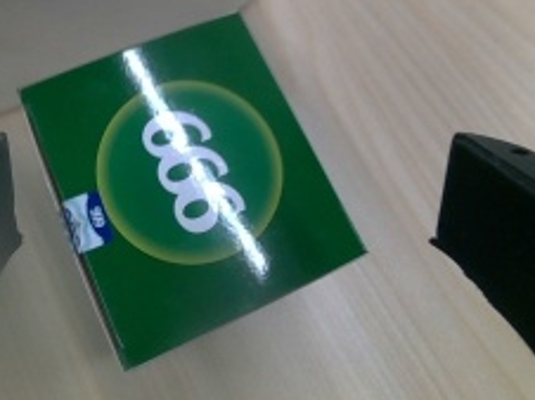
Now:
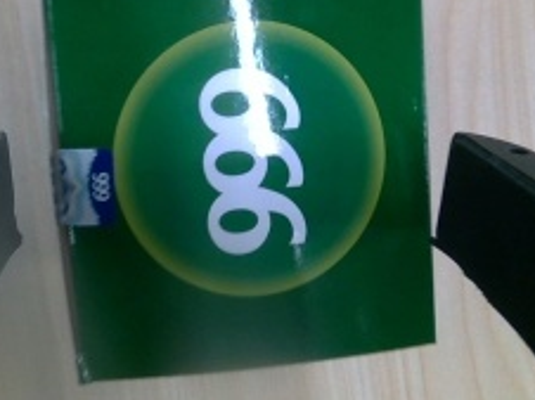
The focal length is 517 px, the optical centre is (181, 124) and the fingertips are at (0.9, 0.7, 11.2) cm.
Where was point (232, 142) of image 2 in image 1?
[173, 159]
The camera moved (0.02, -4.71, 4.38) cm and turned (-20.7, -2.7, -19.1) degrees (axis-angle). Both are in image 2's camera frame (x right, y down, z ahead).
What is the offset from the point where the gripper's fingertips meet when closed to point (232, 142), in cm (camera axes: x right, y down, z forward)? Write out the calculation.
Match in image 1: (173, 159)
Lens distortion: small
With the camera's turn undone = (173, 159) rotated by (20.7, 2.7, 19.1) degrees = (218, -29)
Parallax in y = -29 - 142 = -171 px
Pixels from centre = -29 - 124 = -153 px
Depth = (focal length · move down - pixels from centre · move ahead) / parallax = (517 · (-4.71) - (-153) · 4.38) / (-171) = (-2435.07 - (-670.14)) / (-171) = -1764.93 / (-171) = 10.3 cm
Right of the camera = (x - centre x) · depth / focal length = (232 - 181) · 10.3 / 517 = 1.0 cm
Down from the camera = (y - centre y) · depth / focal length = (142 - 124) · 10.3 / 517 = 0.4 cm
From the fingertips = (right, down, depth) - fingertips = (1.0, 0.4, 10.3) - (0.9, 0.7, 11.2) = (0.1, -0.3, -0.9) cm
Is that point where the fingertips would close? yes
